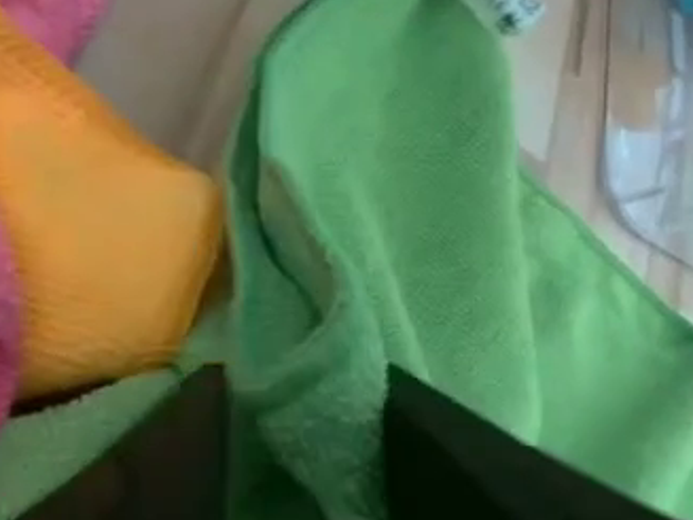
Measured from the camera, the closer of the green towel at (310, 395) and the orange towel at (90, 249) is the green towel.
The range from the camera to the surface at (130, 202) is 122 mm.
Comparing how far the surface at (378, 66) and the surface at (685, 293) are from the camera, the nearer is the surface at (378, 66).
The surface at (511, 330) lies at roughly 192 mm from the camera.
